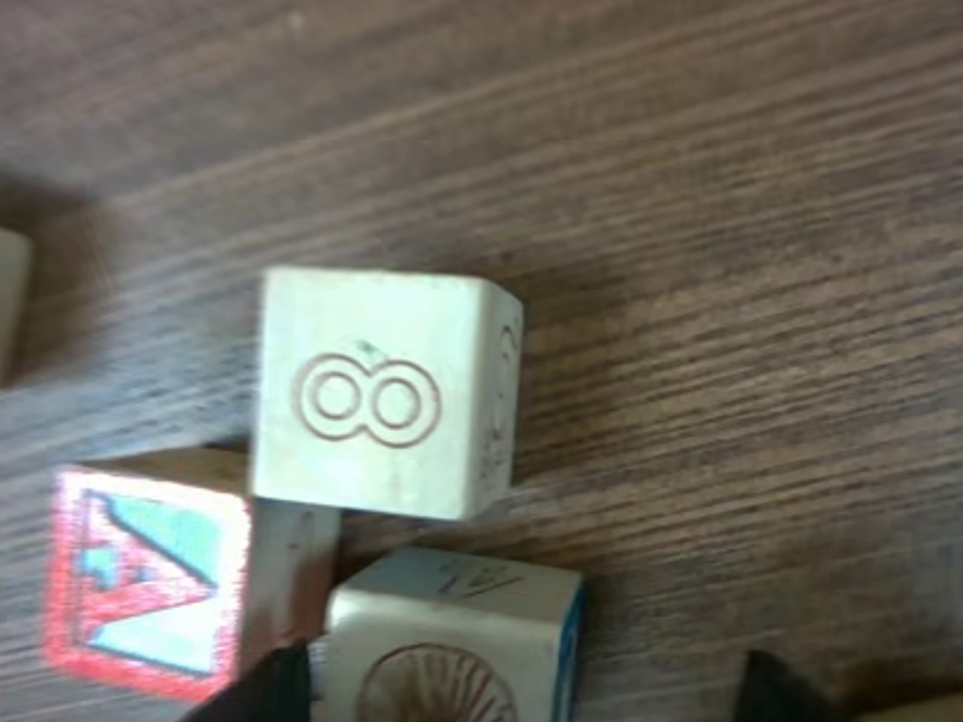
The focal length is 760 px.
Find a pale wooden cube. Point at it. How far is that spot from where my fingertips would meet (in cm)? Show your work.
Where the fingertips would meet: at (522, 687), depth ~ 9.5 cm
Pale wooden cube: at (386, 344), depth ~ 9.6 cm
Ahead = object depth - fingertip depth = 9.6 - 9.5 = 0.1 cm
Right of the fingertips ~ -1.7 cm
Down from the fingertips ~ -4.3 cm
Total distance = sqrt(ahead**2 + right**2 + down**2) = sqrt(0.1**2 + (-1.7)**2 + (-4.3)**2) = 4.6 cm
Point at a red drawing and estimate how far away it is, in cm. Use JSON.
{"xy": [433, 706], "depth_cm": 9.6}
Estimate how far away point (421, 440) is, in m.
0.096
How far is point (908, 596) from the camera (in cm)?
11.5
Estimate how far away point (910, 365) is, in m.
0.114
